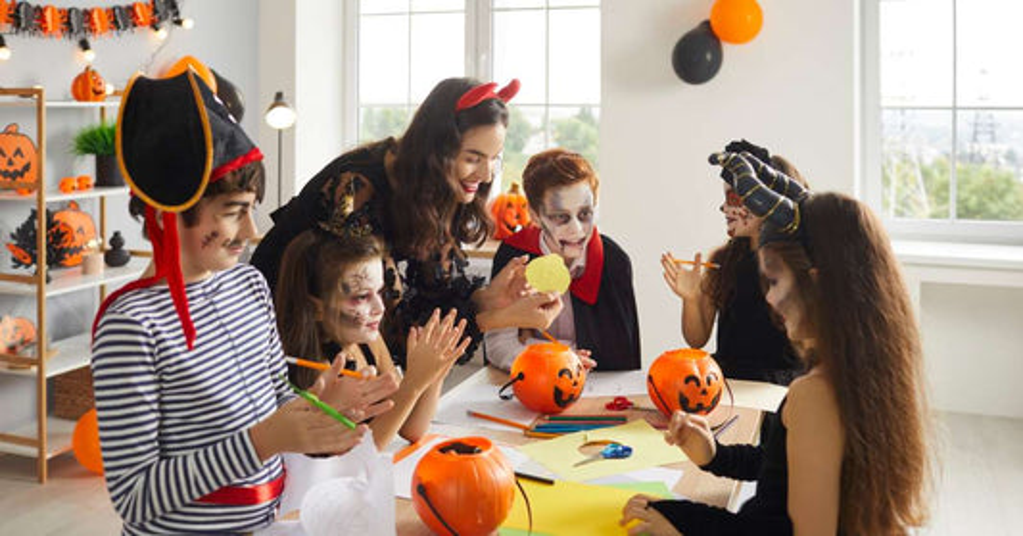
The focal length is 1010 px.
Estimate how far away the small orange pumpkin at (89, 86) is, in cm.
382.0
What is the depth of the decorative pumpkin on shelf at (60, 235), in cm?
374.4
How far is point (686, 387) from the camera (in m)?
2.135
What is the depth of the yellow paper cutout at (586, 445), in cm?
192.2
